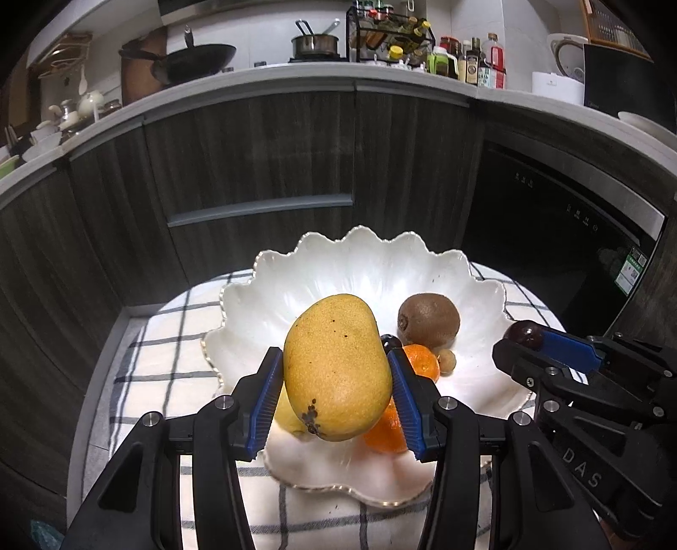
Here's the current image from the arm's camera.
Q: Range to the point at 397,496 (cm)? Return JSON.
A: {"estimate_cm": 11.0}
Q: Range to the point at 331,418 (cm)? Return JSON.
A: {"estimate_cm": 8.8}
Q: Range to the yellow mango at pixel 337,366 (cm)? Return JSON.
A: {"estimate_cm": 9.8}
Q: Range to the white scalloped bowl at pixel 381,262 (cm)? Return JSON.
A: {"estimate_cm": 31.8}
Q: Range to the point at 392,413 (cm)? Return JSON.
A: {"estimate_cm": 16.6}
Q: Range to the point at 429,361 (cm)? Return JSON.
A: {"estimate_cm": 20.2}
